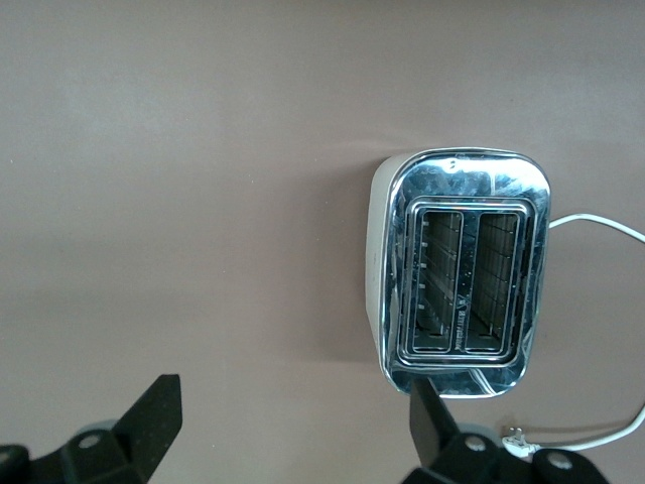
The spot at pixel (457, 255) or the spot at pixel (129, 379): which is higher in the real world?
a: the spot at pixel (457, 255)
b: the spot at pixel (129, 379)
a: the spot at pixel (457, 255)
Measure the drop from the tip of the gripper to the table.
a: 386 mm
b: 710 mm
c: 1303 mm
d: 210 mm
a: 386 mm
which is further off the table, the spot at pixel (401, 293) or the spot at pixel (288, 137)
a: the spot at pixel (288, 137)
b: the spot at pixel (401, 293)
b: the spot at pixel (401, 293)
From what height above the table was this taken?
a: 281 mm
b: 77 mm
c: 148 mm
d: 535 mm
d: 535 mm
